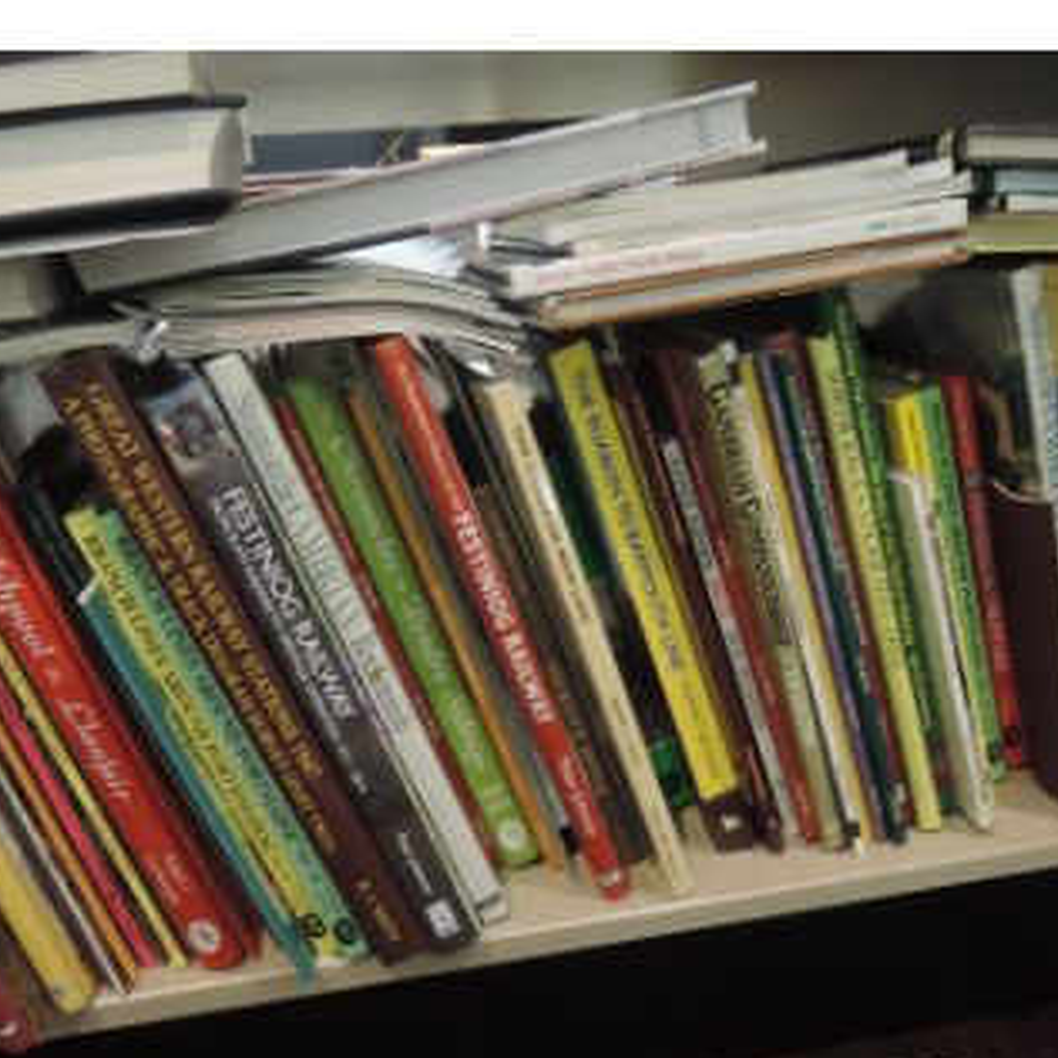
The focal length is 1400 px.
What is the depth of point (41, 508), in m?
0.563
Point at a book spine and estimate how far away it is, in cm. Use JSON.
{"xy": [226, 636], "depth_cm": 55.6}
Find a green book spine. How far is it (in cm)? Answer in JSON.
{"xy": [888, 525], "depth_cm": 62.5}
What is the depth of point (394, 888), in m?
0.593
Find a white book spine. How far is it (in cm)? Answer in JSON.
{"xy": [361, 633], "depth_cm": 57.4}
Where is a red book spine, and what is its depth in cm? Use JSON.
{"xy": [498, 609], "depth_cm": 58.5}
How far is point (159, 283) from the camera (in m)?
0.559
